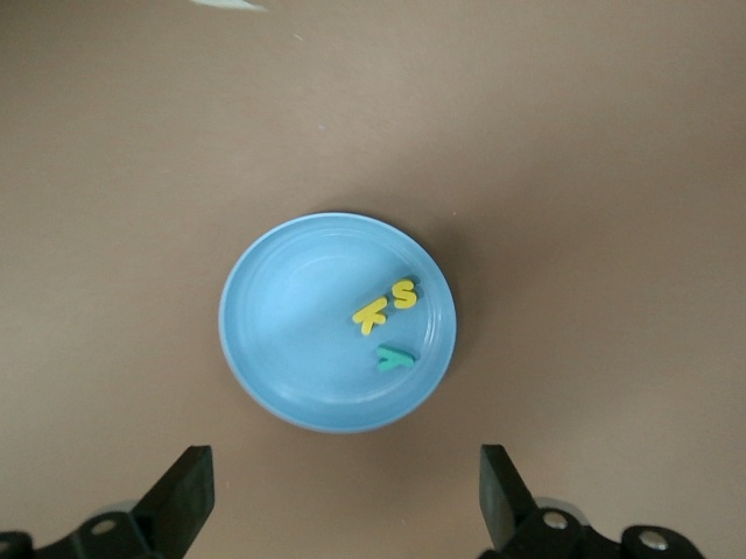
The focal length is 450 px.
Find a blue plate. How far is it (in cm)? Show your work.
Location: (296, 349)
Edges: (219, 322), (455, 322)
Size in the image = 455 − 219 = 236 px
True size ≈ 19.7 cm
Distance = focal length × true size ÷ size in the image = 450 × 19.7 ÷ 236 = 37.6 cm
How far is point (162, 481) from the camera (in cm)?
12.5
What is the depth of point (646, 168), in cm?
36.7
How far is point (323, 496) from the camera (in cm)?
45.5
